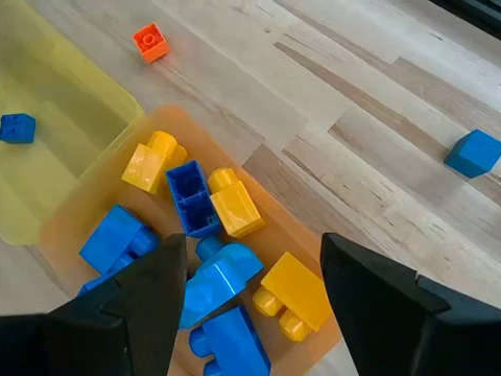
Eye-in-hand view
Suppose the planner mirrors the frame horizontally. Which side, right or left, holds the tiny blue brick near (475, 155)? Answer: left
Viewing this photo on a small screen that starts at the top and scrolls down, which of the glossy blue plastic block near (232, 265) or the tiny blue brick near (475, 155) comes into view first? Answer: the tiny blue brick
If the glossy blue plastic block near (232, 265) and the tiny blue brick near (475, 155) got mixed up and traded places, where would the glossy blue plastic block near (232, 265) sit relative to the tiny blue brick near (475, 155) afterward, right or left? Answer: right
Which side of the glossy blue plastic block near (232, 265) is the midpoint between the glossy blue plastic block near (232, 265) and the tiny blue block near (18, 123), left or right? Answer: left
